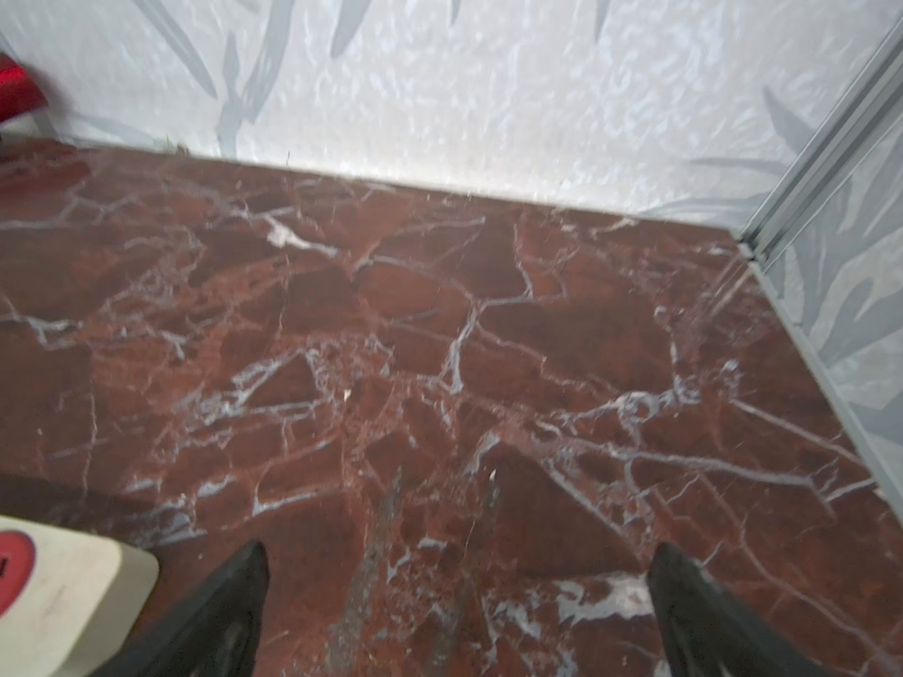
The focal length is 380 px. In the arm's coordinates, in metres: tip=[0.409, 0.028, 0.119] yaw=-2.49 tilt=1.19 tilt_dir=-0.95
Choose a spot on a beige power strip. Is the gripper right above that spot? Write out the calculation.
Beige power strip: pixel (37, 593)
Going straight down, the gripper lands at: (438, 625)
Offset right in the image ~ -0.158 m
Offset up in the image ~ 0.002 m
Image right, in the arm's axes = (cos(yaw), sin(yaw)) = (cos(-2.49), sin(-2.49)) = (-0.795, -0.606)
Image up, in the arm's axes = (-sin(yaw), cos(yaw)) = (0.606, -0.795)
Move = offset right * image right + offset up * image up = -0.158 * (-0.795, -0.606) + 0.002 * (0.606, -0.795) = (0.127, 0.094) m
New position = tip + move = (0.409, 0.028) + (0.127, 0.094) = (0.536, 0.122) m
Length of the move = sqrt(0.127**2 + 0.094**2) = 0.158 m
Lined up (within 0.02 m)? 0.158 >= 0.02, so no
